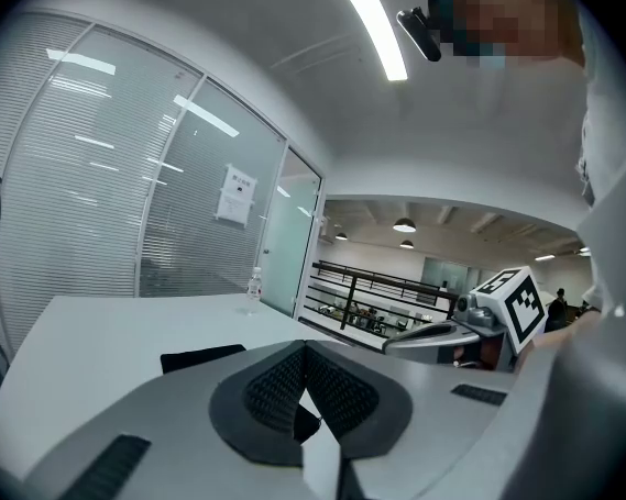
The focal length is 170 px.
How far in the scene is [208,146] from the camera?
1.04 m

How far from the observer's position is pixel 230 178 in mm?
1262

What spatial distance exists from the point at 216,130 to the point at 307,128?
1.33 m

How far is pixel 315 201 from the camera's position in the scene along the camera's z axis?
8.103ft

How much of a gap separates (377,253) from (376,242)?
375mm

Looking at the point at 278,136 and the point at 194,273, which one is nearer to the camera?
the point at 194,273

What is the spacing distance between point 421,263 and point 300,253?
4119 mm

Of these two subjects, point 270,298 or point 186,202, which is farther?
point 270,298

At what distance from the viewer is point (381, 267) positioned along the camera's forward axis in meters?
5.11

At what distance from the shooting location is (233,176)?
1282mm

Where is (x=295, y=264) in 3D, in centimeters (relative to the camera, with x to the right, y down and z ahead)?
(-24.8, 20.1, 230.2)

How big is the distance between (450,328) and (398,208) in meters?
4.87

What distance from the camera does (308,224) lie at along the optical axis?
2.42 metres

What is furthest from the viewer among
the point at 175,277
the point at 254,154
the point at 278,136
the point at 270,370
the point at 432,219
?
the point at 432,219

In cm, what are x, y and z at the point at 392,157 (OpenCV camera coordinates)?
(111.4, -130.2, 206.3)

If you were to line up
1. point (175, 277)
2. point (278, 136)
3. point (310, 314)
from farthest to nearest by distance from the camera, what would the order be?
point (310, 314) > point (278, 136) > point (175, 277)

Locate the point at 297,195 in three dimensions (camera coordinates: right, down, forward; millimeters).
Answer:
(-200, -732, 2132)

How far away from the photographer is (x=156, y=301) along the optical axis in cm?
52.1

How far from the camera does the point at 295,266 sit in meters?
2.31

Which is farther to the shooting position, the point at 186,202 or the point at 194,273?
the point at 194,273

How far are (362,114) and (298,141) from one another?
1.34m

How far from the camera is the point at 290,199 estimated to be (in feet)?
6.68

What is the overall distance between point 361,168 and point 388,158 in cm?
42.1
